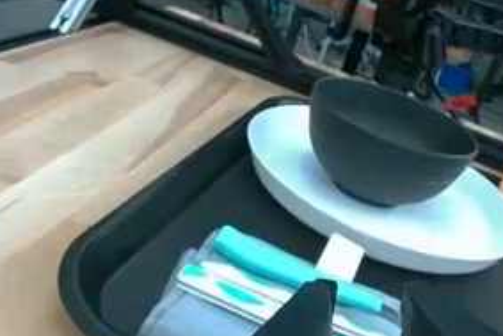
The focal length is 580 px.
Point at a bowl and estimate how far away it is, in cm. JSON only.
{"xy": [391, 146], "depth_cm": 43.0}
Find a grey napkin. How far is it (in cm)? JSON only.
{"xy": [194, 333], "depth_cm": 28.8}
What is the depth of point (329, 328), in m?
0.088
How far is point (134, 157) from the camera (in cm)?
44.7
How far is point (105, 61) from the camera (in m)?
0.598
